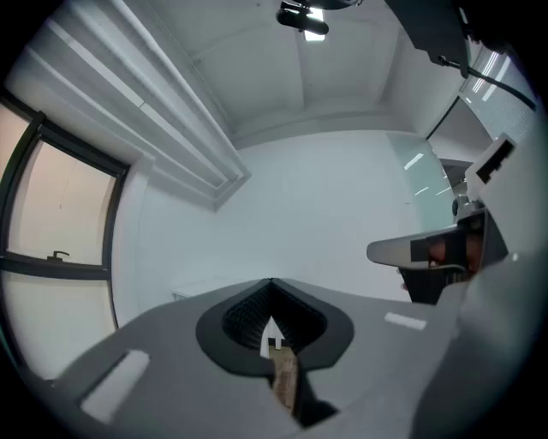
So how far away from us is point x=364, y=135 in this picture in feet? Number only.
4.6
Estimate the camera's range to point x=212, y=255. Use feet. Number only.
4.8
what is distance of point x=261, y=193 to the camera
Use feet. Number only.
5.0
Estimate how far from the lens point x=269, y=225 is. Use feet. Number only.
4.6
